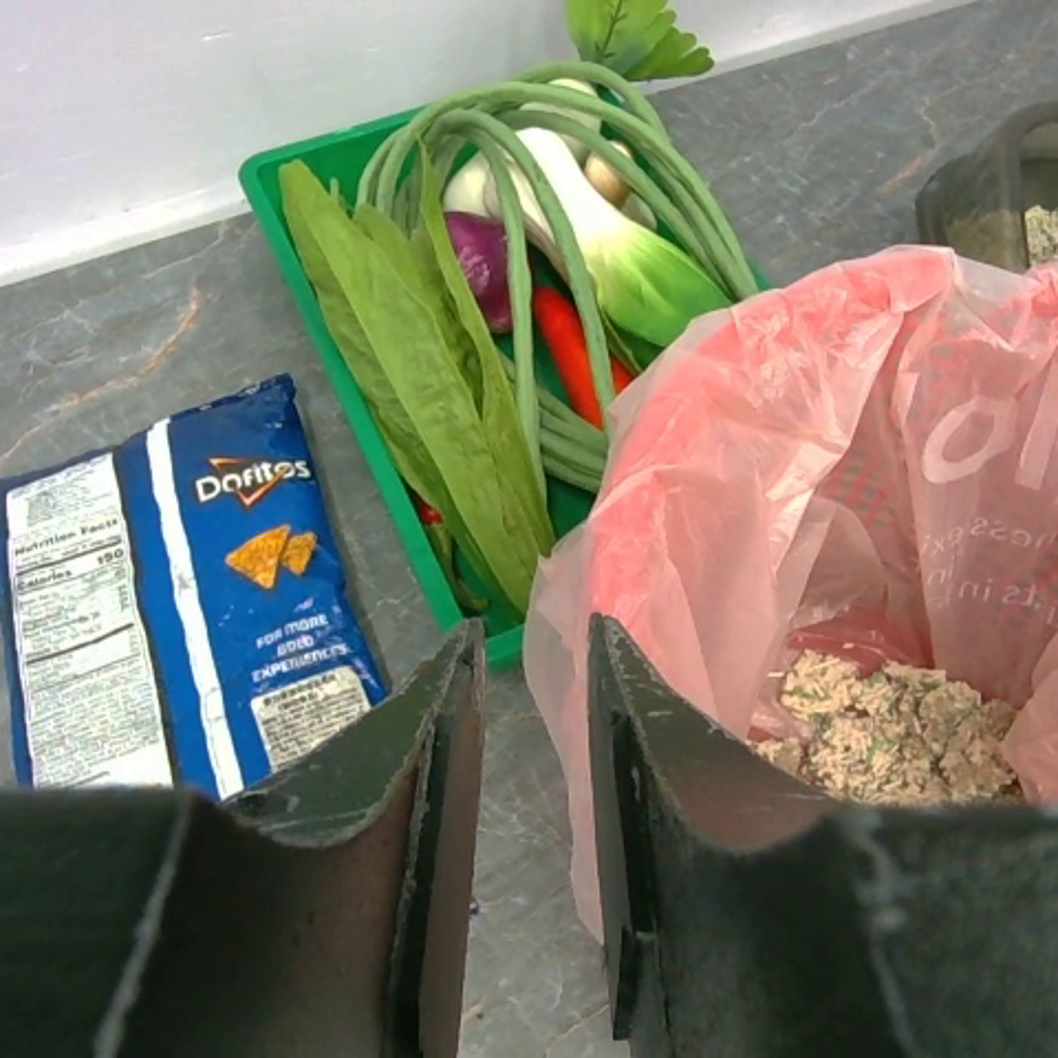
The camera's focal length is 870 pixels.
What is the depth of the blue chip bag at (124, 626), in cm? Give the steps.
Real size ≈ 17.1 cm
Edges: (5, 664), (342, 558)
Size in the image = √((342 − 5)² + (664 − 558)²) = 353 px
Distance = focal length × real size ÷ size in the image = 870 × 17.1 ÷ 353 = 42.1 cm
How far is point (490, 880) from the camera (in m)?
0.392
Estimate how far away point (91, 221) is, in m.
0.580
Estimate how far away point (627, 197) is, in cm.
51.7
